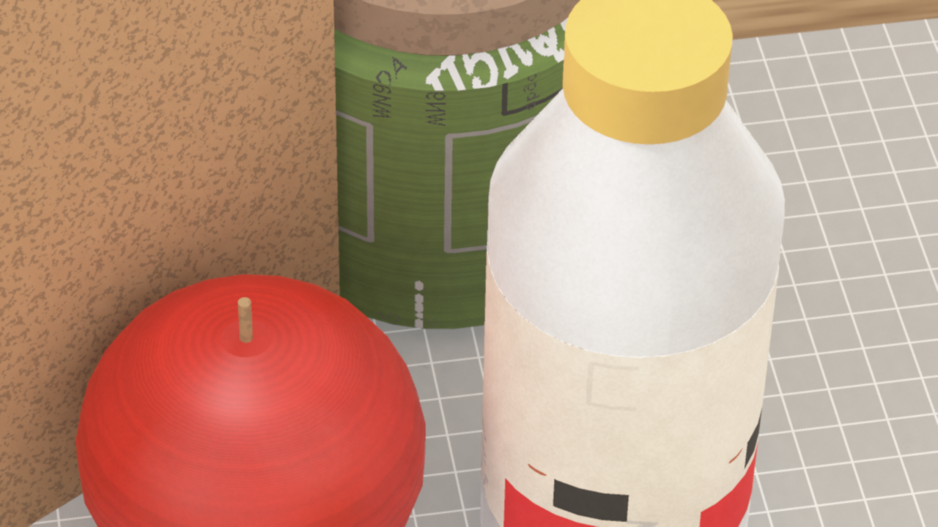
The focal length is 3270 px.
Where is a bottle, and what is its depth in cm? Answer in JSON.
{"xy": [629, 284], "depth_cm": 59.6}
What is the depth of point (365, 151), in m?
0.679
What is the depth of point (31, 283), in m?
0.636
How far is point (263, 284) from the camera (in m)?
0.648
